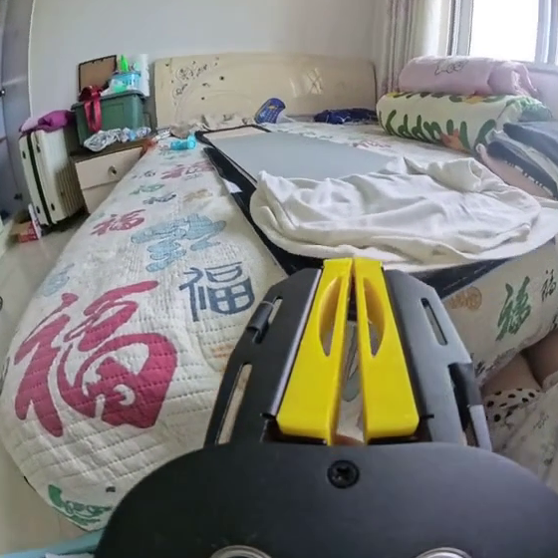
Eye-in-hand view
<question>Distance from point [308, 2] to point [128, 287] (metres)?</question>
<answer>3.795</answer>
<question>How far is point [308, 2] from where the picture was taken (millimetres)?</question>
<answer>2296</answer>
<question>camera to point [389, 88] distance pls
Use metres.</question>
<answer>2.607</answer>
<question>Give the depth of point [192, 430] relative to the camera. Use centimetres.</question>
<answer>29.0</answer>
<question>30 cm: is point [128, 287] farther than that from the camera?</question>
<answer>yep</answer>
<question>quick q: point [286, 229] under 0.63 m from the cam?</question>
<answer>yep</answer>
